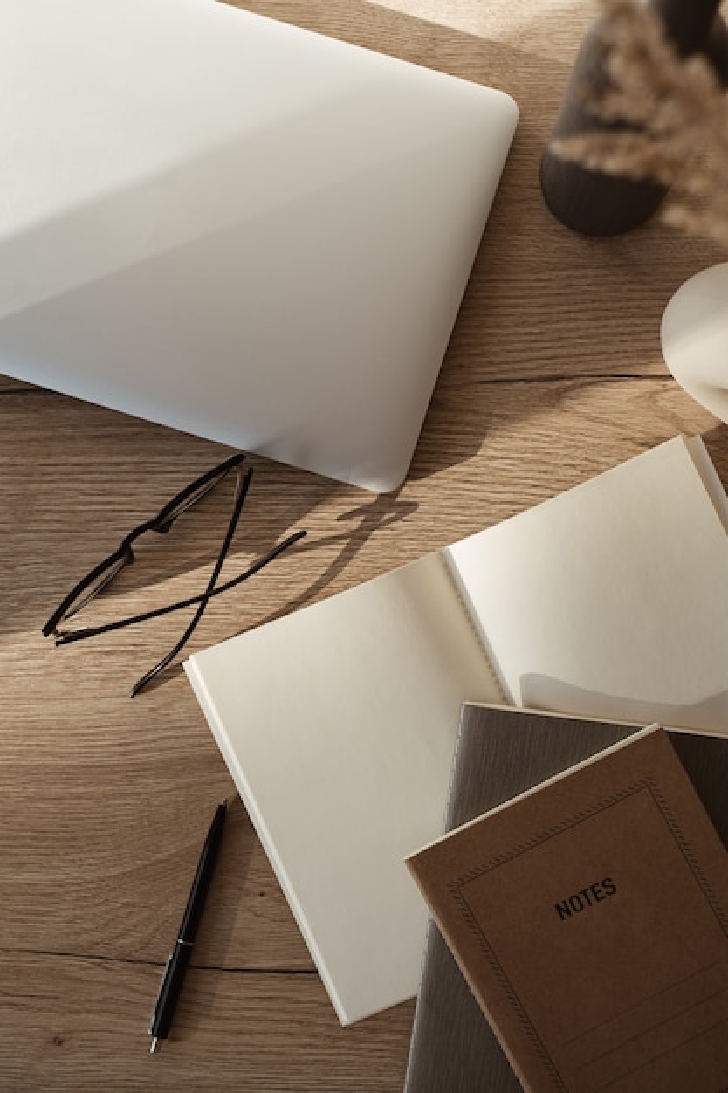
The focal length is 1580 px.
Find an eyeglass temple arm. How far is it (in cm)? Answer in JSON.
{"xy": [182, 601], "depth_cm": 83.9}
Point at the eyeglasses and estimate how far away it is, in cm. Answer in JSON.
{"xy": [126, 559], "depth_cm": 82.8}
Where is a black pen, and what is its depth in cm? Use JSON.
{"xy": [185, 933], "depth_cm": 81.9}
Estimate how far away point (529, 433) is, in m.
0.832
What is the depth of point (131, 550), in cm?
83.1
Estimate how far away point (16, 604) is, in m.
0.838
